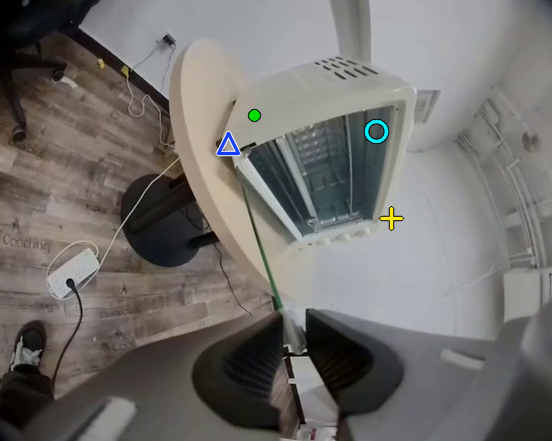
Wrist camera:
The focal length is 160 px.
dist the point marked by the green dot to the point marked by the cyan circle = 18.8cm
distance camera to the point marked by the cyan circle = 20.9cm
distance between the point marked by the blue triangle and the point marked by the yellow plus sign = 184.0cm
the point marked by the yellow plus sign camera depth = 146.9cm
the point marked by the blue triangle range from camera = 19.1cm
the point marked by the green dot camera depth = 18.9cm
